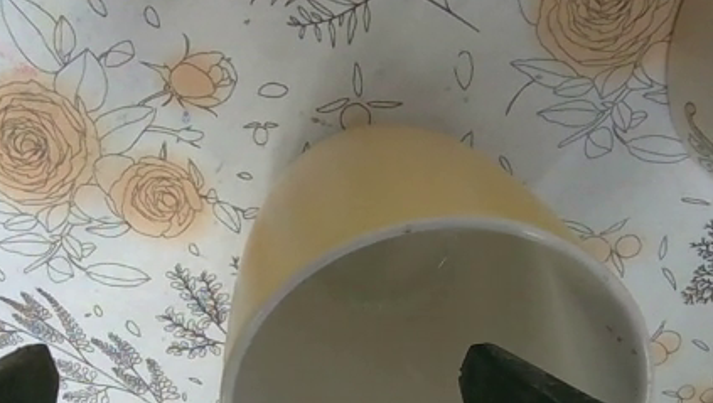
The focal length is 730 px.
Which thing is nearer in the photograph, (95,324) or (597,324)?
(597,324)

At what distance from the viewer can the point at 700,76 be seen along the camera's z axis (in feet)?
0.672

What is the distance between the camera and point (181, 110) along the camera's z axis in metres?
0.213

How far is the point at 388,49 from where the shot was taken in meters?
0.214

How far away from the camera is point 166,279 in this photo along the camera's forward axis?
0.232 meters

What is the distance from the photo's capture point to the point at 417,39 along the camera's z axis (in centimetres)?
21.4

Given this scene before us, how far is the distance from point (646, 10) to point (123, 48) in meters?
0.146

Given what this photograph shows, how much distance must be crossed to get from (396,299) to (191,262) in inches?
2.64

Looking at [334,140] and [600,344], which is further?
[334,140]

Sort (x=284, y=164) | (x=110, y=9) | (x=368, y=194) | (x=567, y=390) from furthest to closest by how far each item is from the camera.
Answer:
(x=284, y=164) → (x=110, y=9) → (x=368, y=194) → (x=567, y=390)

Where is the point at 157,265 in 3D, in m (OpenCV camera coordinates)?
(-0.065, 0.021, 0.230)

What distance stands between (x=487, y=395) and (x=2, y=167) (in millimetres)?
160

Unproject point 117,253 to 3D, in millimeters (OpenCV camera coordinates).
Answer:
(-77, 17, 227)

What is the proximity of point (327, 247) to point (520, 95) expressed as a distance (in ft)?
0.385

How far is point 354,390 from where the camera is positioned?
18.8 cm

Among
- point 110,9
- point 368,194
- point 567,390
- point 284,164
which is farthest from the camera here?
point 284,164

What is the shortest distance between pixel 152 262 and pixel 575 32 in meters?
0.143

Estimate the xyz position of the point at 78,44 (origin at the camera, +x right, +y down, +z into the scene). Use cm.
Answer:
(-7.9, -4.5, 20.4)

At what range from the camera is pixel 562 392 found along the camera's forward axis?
0.113 m

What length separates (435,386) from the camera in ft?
0.642

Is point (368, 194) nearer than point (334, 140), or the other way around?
point (368, 194)

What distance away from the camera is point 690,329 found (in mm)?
258

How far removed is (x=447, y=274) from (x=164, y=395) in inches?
4.24
